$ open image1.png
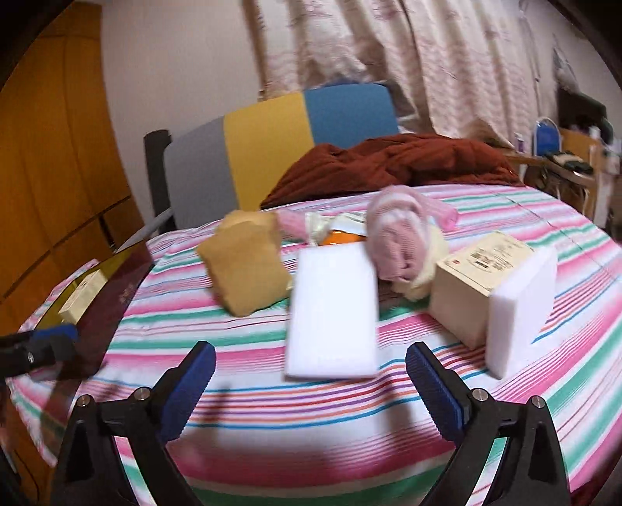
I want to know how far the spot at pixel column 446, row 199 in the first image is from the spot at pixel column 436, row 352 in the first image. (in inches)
~13.1 inches

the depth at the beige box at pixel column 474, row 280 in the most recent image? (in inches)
Looks like 4.9 inches.

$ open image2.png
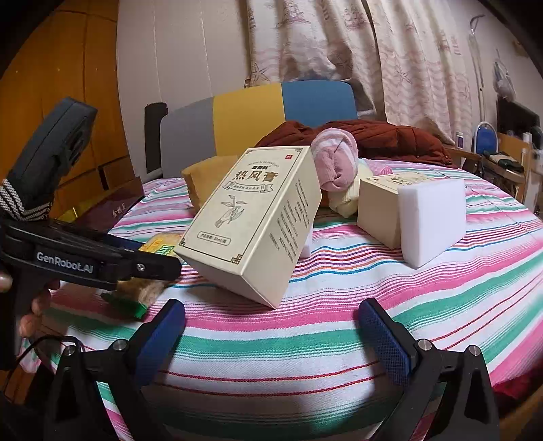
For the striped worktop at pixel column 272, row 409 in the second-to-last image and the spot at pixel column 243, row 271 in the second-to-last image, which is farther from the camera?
It's the spot at pixel column 243, row 271 in the second-to-last image.

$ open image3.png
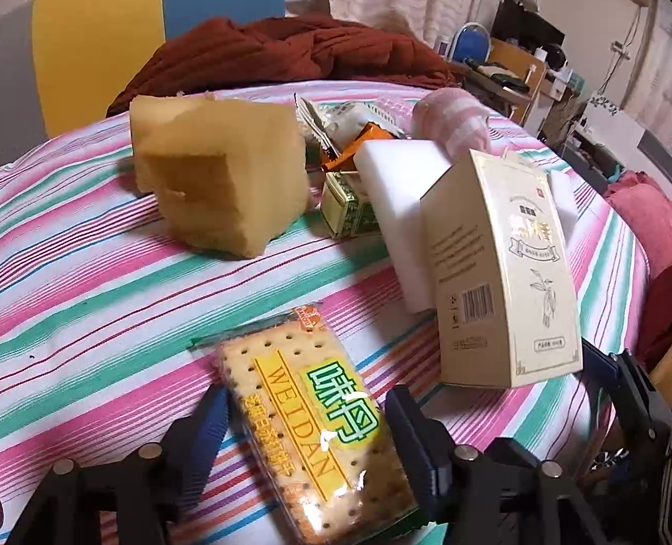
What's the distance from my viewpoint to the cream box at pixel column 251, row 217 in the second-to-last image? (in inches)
4.2 inches, roughly.

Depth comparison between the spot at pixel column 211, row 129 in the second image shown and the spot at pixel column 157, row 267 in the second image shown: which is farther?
the spot at pixel column 211, row 129 in the second image shown

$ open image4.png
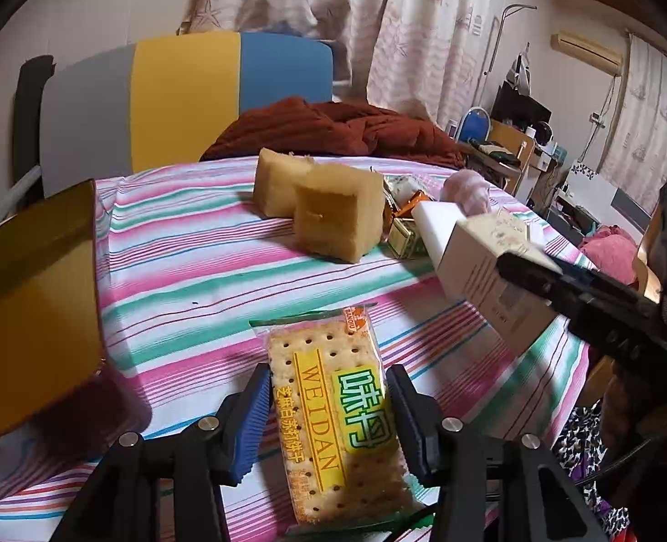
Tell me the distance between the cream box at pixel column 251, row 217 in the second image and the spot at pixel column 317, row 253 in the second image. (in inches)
approx 3.0 inches

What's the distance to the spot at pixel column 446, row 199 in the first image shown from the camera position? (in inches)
That's 14.5 inches.

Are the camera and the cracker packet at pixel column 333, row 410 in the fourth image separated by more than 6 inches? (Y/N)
N

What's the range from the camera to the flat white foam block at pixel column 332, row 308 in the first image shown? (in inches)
It's roughly 6.1 inches from the lens.

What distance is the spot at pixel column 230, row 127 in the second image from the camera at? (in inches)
Looks like 37.8 inches.

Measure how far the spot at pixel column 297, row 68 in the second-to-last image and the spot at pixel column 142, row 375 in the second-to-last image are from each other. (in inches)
About 16.1 inches apart.

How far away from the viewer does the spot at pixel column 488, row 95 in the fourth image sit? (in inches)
I'd estimate 66.1 inches.

